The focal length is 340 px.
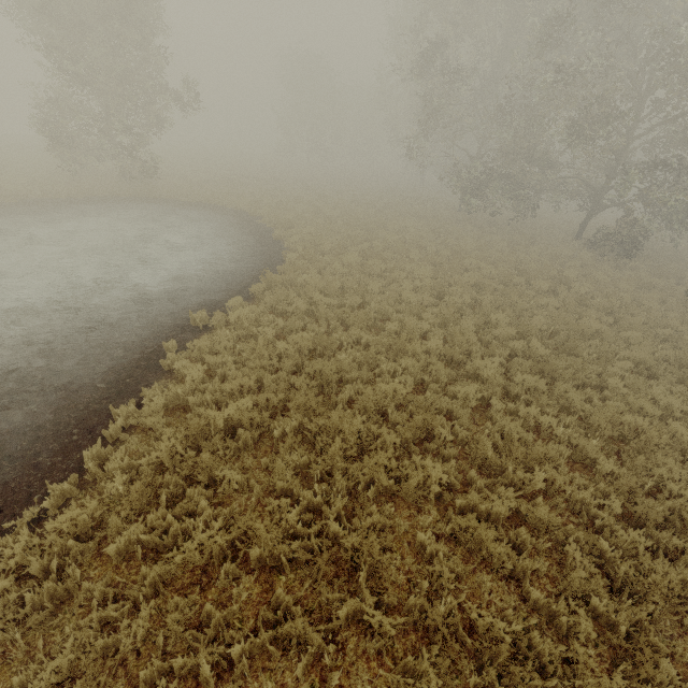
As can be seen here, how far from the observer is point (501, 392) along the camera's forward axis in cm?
805

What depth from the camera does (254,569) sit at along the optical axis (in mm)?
4309

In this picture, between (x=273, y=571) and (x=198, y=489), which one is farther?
(x=198, y=489)

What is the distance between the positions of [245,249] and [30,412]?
10.5 m

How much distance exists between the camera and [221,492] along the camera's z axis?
16.9 ft

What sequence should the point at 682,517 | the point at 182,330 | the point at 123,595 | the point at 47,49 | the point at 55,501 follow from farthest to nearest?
the point at 47,49, the point at 182,330, the point at 682,517, the point at 55,501, the point at 123,595

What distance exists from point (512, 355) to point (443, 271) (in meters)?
5.72

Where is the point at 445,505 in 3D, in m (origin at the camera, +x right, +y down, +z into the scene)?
(1.58, 2.52, 5.36)

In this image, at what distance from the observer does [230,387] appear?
20.5ft

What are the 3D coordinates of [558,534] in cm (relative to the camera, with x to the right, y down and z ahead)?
(305, 271, 489)

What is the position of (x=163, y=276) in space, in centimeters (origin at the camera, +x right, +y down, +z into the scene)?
(-617, -230, 1178)

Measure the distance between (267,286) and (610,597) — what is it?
10.4m

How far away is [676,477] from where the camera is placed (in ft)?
19.5

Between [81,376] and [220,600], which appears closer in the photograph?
[220,600]

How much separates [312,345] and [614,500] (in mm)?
6223

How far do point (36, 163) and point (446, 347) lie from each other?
30.9 meters

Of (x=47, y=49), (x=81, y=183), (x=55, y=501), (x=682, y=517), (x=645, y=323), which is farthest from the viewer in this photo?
(x=81, y=183)

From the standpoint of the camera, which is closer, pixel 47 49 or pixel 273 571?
pixel 273 571

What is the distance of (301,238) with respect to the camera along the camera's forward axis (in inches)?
623

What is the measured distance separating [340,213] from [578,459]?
18935 mm

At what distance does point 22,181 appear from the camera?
779 inches

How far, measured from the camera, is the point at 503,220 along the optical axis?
26859mm

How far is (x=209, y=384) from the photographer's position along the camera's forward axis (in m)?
6.57
